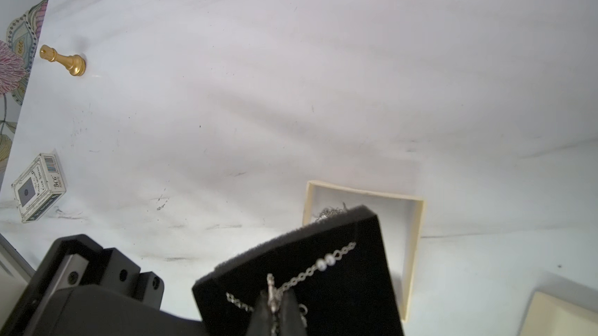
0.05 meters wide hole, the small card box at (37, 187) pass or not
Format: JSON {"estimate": false}
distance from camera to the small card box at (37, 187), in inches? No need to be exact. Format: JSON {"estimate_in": 14}
